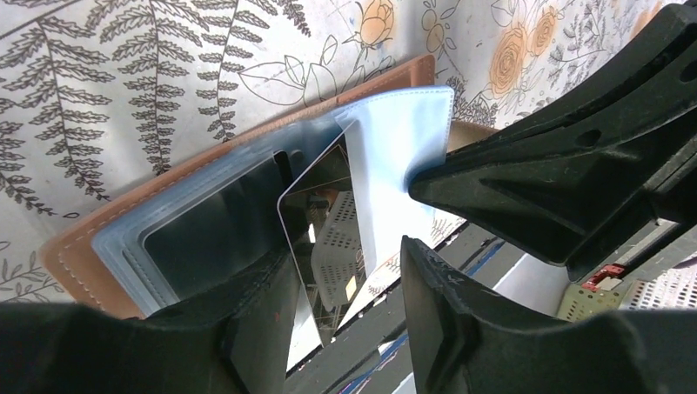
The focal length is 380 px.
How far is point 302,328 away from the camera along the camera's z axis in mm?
191

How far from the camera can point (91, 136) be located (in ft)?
0.32

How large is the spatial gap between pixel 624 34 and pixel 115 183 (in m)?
0.43

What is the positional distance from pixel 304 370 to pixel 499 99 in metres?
0.20

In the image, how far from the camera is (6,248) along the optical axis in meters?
0.10

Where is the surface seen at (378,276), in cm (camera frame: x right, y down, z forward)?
(1.8, 4.7, 22.1)

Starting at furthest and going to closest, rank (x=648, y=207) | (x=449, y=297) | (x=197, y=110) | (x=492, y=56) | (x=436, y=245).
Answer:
(x=436, y=245), (x=492, y=56), (x=648, y=207), (x=197, y=110), (x=449, y=297)

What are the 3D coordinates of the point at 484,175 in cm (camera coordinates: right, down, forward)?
(6.0, -1.0, 16.3)

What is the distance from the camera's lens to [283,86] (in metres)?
0.13

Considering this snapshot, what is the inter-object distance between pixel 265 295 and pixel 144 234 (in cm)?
4.5

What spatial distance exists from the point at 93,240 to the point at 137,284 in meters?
0.02

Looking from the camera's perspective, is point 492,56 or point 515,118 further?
point 515,118

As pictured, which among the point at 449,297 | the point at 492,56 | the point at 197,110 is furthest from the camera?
the point at 492,56

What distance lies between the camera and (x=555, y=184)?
0.16 meters

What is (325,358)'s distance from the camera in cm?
22.0

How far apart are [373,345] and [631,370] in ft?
0.79

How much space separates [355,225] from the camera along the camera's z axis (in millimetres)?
168

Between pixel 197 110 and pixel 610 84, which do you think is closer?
pixel 197 110

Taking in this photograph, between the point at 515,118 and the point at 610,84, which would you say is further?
the point at 515,118

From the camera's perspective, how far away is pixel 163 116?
10.7cm

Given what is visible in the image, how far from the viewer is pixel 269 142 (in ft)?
0.42

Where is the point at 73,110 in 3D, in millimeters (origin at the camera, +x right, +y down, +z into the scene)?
(-68, -21, 93)
